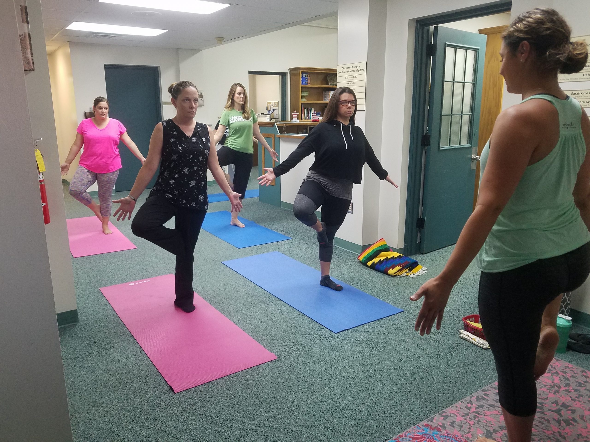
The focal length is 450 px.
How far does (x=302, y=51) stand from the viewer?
9523mm

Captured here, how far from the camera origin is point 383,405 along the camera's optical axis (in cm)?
200

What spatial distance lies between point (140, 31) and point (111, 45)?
1.44 meters

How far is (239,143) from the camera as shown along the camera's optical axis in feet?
16.4

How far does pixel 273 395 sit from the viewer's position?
2.07m

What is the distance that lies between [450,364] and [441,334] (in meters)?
0.35

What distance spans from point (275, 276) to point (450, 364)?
162cm

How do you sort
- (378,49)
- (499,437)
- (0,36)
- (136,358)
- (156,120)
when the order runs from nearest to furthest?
(0,36)
(499,437)
(136,358)
(378,49)
(156,120)

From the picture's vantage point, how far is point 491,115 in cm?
463

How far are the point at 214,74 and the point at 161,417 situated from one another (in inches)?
294

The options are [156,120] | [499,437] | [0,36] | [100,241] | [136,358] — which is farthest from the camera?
[156,120]

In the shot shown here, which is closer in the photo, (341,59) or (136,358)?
(136,358)

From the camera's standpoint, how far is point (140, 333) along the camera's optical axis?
2.65 metres

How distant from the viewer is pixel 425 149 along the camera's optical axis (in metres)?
3.91

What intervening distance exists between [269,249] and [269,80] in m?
7.28

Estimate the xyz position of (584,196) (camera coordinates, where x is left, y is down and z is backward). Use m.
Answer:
(-0.85, -0.07, -1.31)

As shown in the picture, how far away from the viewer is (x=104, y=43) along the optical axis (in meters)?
6.87

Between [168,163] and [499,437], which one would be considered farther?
[168,163]

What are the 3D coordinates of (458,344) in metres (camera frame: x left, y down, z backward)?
(-0.93, 0.70, -2.55)

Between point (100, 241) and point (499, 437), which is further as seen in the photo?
point (100, 241)

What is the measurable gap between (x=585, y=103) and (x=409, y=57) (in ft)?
4.97

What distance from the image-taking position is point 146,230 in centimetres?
256

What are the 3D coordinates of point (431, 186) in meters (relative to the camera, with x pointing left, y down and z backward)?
(-1.21, -0.31, -4.00)
